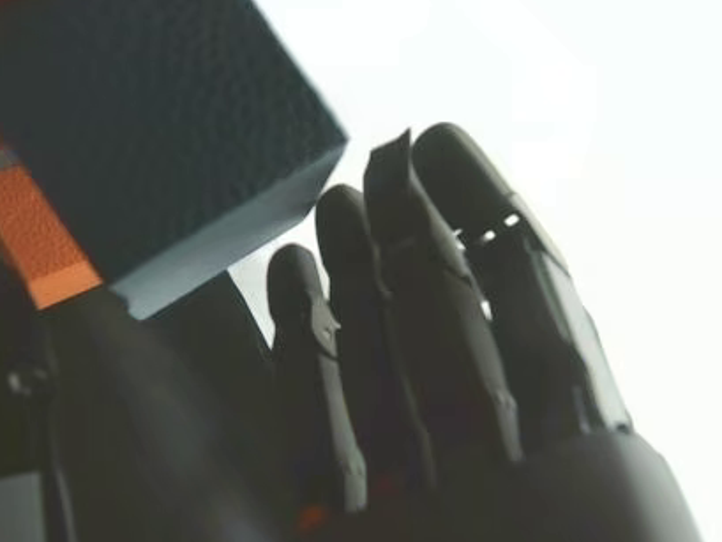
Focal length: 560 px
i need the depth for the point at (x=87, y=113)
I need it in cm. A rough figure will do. 8 cm
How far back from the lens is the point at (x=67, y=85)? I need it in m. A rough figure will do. 0.08 m
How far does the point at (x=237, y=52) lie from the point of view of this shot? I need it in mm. 89 mm
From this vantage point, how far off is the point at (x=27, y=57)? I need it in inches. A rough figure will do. 3 in
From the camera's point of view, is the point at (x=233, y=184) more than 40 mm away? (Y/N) Y
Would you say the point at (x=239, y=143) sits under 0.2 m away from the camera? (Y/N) Y
